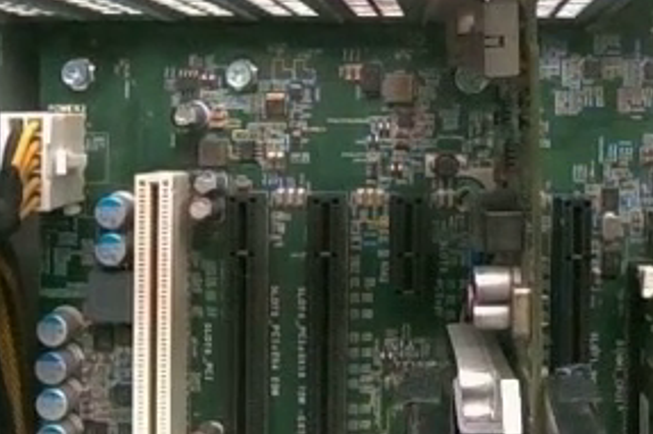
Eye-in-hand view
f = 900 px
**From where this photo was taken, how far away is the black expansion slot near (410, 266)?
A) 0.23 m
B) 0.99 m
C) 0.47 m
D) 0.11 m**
A

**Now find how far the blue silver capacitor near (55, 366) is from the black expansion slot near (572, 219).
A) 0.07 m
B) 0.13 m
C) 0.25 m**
B

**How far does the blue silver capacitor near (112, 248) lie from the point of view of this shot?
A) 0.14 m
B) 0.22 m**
B

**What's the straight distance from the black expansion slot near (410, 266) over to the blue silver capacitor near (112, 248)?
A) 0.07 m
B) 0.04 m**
A

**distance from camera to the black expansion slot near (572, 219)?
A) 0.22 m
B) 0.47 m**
A

